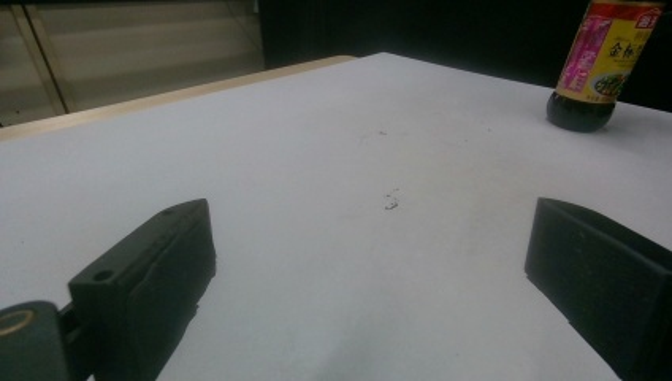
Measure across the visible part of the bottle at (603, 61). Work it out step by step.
Actual size ~ 6.1 cm
Edge pixels: (572, 46), (628, 74)
Size in pixels = sqrt((628 - 572)**2 + (74 - 46)**2) = 63 px
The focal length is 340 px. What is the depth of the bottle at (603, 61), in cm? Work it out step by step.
Distance = focal length * actual size / size in pixels = 340 * 6.1 / 63 = 32.9 cm
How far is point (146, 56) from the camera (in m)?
1.377
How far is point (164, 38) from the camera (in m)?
1.408
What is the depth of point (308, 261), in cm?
20.5
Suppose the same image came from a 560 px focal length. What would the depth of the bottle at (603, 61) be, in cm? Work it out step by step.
Distance = focal length * actual size / size in pixels = 560 * 6.1 / 63 = 54.2 cm
